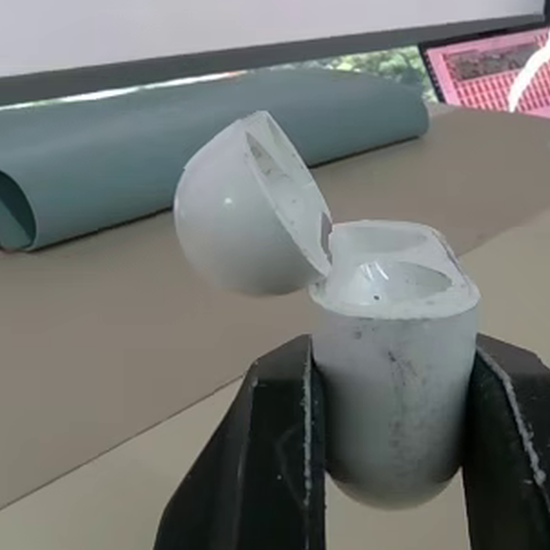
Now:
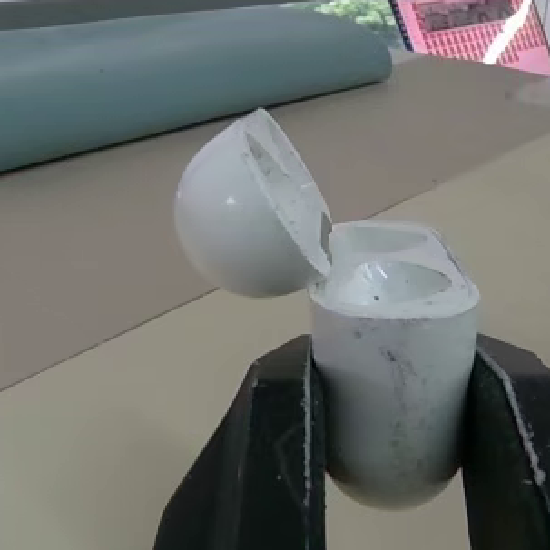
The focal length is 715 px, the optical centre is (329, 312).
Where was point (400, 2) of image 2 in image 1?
[431, 53]
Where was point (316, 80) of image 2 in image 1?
[355, 139]
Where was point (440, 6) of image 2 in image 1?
[470, 55]
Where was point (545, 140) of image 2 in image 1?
out of view
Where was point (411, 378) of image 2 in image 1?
moved
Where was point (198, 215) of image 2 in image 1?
moved
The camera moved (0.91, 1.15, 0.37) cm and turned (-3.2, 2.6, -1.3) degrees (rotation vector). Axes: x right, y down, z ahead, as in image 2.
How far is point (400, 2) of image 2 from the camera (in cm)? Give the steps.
Same point in image 1: (431, 53)
Lens distortion: small
Corrected for the turn = (431, 53) rotated by (3.2, -2.6, 1.3) degrees = (406, 11)
Parallax in y = 11 - 2 = 9 px, too small to triangulate
Depth ≈ 97.8 cm
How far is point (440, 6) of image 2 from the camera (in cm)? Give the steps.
Same point in image 1: (470, 55)
Lens distortion: small
Corrected for the turn = (470, 55) rotated by (3.2, -2.6, 1.3) degrees = (446, 14)
Parallax in y = 14 - 6 = 8 px, too small to triangulate
Depth ≈ 101.2 cm
